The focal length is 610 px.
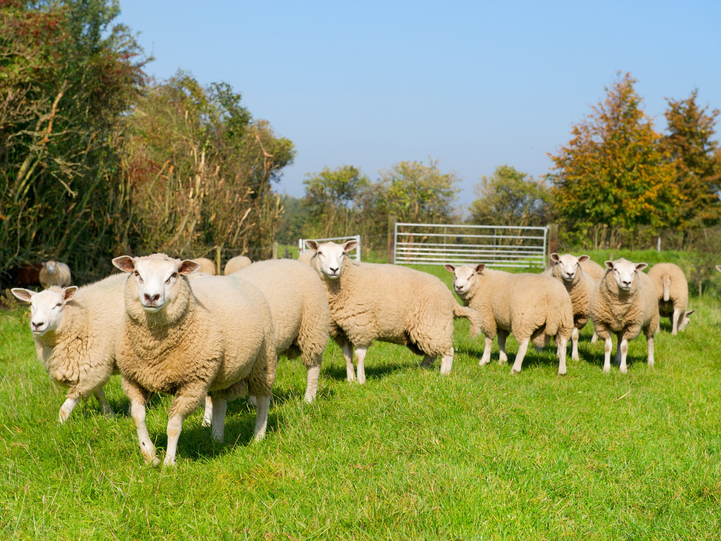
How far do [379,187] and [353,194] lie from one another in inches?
171

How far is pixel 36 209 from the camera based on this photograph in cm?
1128

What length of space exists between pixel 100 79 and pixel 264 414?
1087cm

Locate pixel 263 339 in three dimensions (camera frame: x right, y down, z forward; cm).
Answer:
(-69, 49, 438)

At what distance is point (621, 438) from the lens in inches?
189

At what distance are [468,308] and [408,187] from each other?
968 inches

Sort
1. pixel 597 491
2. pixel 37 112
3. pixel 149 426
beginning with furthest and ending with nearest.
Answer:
pixel 37 112
pixel 149 426
pixel 597 491

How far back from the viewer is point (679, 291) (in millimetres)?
10941

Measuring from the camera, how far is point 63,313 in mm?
5111

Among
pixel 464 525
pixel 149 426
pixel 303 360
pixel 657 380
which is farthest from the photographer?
pixel 657 380

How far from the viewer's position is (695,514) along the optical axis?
3.56 metres

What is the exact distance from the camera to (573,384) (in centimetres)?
663

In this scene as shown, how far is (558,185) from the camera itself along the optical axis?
1108 inches

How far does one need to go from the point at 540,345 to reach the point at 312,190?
101 feet

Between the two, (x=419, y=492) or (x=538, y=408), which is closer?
(x=419, y=492)

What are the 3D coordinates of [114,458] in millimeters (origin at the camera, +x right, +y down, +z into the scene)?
(-1585, 1209, 3941)

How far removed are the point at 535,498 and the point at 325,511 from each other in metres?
1.21

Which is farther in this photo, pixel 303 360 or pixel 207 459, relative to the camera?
pixel 303 360

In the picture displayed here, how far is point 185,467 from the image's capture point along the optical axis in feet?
12.3

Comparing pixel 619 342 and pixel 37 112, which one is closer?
pixel 619 342

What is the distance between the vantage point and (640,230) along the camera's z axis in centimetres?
2769

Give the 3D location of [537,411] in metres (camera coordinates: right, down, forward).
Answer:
(1.47, 1.17, 5.10)

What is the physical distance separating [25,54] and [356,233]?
16.4 m
